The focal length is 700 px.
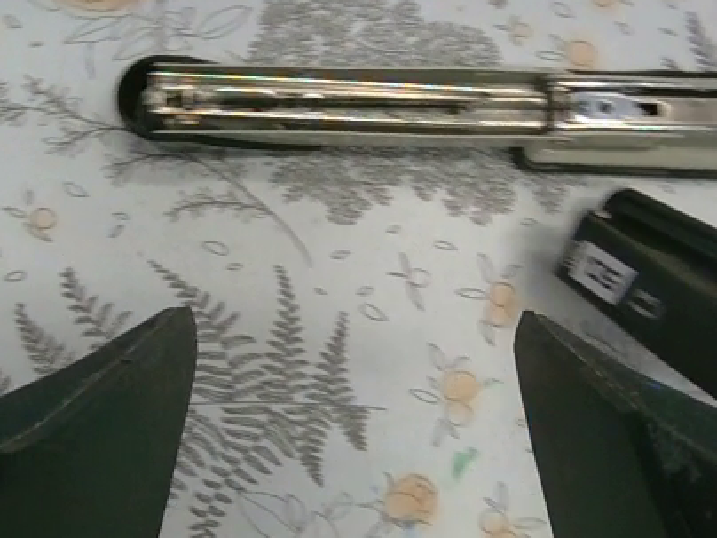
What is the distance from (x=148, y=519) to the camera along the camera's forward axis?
0.122 metres

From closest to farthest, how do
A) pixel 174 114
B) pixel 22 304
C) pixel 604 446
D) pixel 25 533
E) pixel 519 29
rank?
pixel 25 533
pixel 604 446
pixel 174 114
pixel 22 304
pixel 519 29

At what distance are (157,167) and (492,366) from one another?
138 millimetres

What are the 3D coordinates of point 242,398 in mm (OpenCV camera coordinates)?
(-40, 45, 243)

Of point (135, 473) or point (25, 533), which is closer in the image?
point (25, 533)

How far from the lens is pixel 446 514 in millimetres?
252

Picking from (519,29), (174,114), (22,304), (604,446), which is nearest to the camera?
(604,446)

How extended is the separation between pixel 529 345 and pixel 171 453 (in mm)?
74

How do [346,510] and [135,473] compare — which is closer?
[135,473]

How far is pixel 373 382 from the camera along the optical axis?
249mm

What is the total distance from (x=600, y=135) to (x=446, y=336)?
0.286 feet

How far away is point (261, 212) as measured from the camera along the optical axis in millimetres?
244

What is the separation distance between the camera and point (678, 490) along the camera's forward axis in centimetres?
7.7

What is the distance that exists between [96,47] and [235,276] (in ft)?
0.304

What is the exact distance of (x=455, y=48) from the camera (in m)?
0.253

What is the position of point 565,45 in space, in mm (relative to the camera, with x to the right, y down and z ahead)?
(78, -84, 258)

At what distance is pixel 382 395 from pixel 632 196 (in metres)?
0.110

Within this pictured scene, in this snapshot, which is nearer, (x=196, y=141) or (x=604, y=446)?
(x=604, y=446)

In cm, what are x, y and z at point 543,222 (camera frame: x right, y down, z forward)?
(6.8, -1.7, 25.6)

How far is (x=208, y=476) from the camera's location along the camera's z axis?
0.242 m

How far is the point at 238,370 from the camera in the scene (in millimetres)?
243

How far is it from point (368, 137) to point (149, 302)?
0.093m

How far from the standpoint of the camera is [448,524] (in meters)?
0.252
